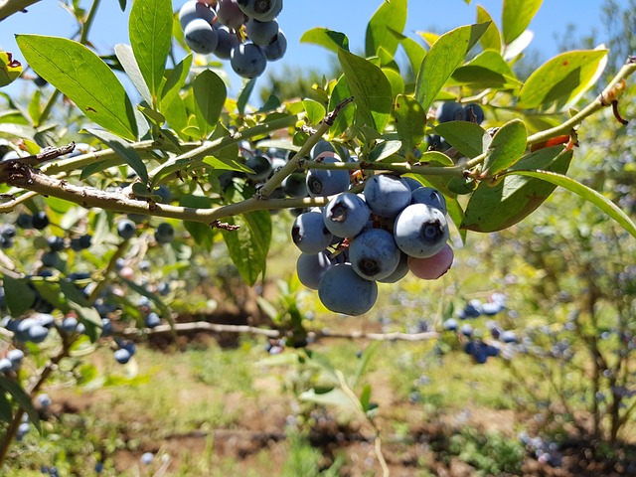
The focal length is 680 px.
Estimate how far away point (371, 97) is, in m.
0.188
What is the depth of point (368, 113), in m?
0.188
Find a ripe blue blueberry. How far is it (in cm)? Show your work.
Location: (347, 290)
Endpoints: (320, 279), (375, 302)
Apparent size = sqrt((375 - 320)^2 + (302 - 279)^2) = 60 px
Actual size: about 1.6 cm
Depth = focal length * actual size / apparent size = 680 * 1.6 / 60 = 18.1 cm
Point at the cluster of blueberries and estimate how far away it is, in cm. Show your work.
Location: (367, 235)
Endpoints: (297, 246), (446, 223)
Apparent size = sqrt((446 - 297)^2 + (246 - 223)^2) = 151 px
Actual size: about 3.9 cm
Depth = focal length * actual size / apparent size = 680 * 3.9 / 151 = 17.6 cm
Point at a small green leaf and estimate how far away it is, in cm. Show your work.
Location: (81, 80)
Endpoints: (16, 35), (136, 127)
Apparent size = sqrt((136 - 16)^2 + (127 - 35)^2) = 151 px
Actual size: about 4.4 cm
Depth = focal length * actual size / apparent size = 680 * 4.4 / 151 = 19.8 cm
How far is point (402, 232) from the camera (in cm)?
17.0
